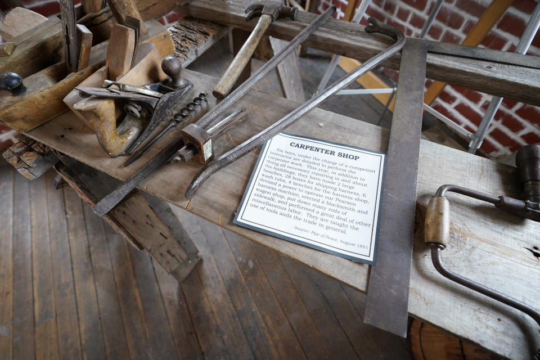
The estimated depth of the white informational placard from the camera is 56.1 cm.
The metal carpenter's square is at a depth of 53.6 cm.
From the metal carpenter's square located at <397, 199> to the white informational placard located at <316, 196> it is 13.5 cm.
The camera depth at the point at <374, 281> is 47.4 cm.
By my estimate, the point at <451, 169> is 58.1 cm from the camera.
Of the point at <412, 242> and the point at <72, 49>, the one farther from the camera is the point at <72, 49>.
The direct distance between the point at <374, 281> and the point at <412, 242> works out to 9.2 cm.
The straight-line distance between the point at <451, 169> and the point at <72, 49> is 74.2 cm.
